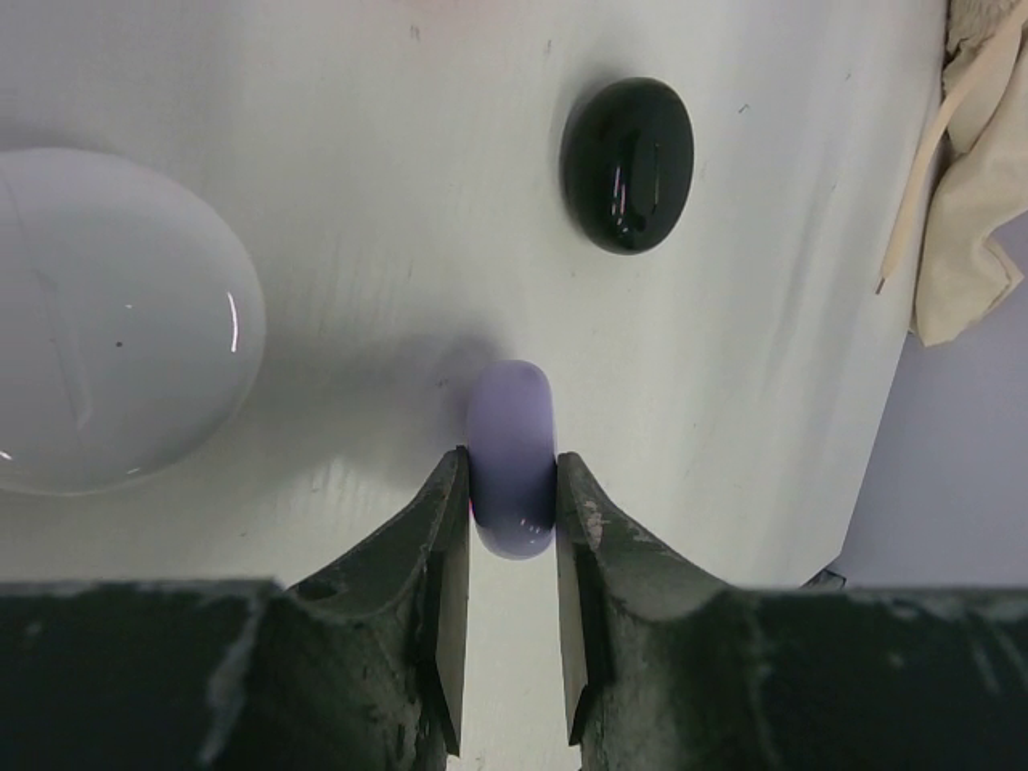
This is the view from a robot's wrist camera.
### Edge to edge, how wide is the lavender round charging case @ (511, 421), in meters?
around 0.019m

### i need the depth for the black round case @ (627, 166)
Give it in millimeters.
around 169mm

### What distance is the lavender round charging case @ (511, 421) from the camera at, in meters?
around 0.137m

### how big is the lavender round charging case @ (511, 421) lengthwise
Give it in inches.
around 1.8in

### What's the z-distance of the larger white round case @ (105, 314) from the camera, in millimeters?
around 88mm

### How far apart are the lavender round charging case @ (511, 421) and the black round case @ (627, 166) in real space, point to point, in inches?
around 3.2in

